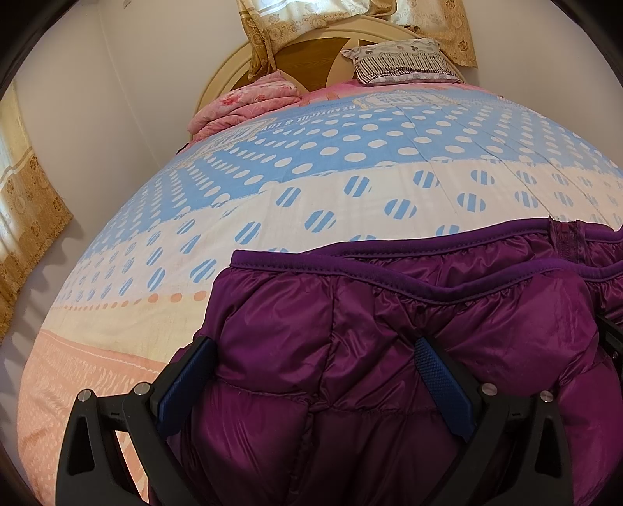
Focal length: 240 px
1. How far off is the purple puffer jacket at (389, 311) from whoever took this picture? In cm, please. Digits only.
9.8
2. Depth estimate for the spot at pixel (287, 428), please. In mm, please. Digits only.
77
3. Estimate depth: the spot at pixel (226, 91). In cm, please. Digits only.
117.8
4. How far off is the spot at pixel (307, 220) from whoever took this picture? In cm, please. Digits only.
20.6
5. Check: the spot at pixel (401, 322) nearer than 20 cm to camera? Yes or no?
yes
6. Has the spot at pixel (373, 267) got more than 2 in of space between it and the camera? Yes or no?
yes
